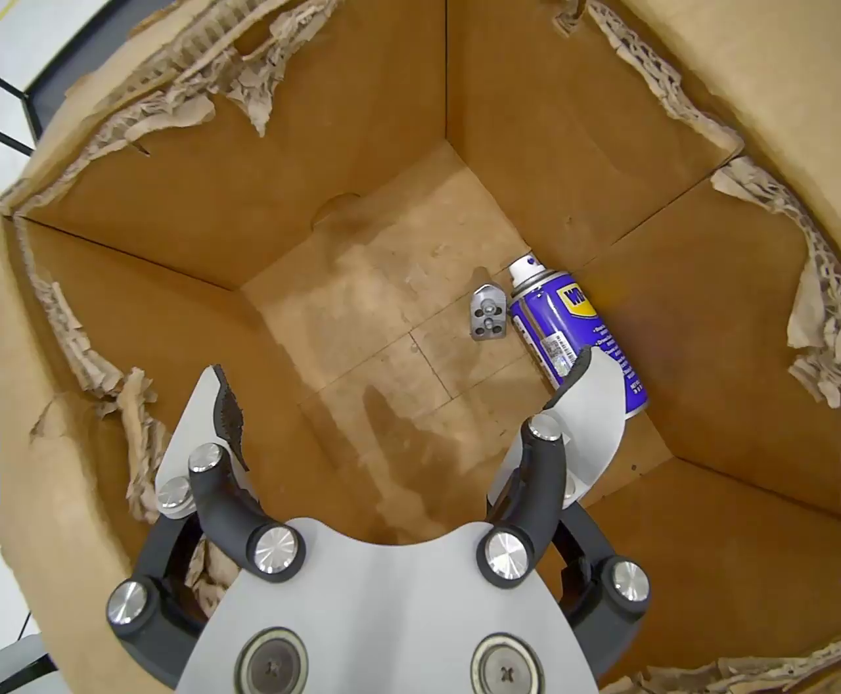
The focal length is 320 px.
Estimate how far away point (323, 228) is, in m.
0.253
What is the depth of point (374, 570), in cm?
6.0
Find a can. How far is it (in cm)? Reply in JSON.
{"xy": [565, 323], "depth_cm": 18.3}
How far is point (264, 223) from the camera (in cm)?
21.4
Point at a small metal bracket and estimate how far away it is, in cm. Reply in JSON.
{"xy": [489, 320], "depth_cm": 21.6}
